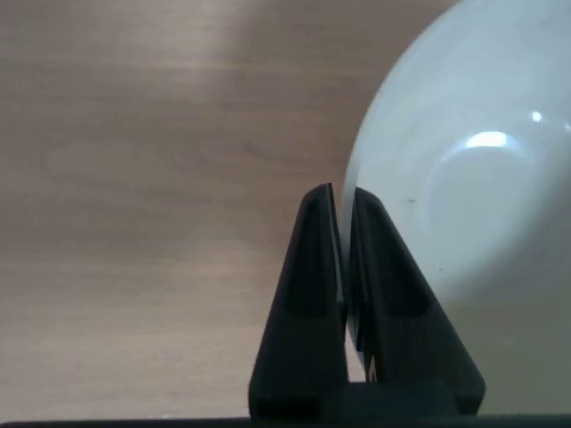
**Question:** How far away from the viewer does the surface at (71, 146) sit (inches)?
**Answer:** 6.3 inches

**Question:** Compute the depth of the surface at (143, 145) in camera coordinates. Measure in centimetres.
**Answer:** 16.1 centimetres

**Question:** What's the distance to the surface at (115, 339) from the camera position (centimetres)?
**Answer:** 16.5 centimetres

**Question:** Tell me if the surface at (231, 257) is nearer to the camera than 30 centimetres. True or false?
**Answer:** true

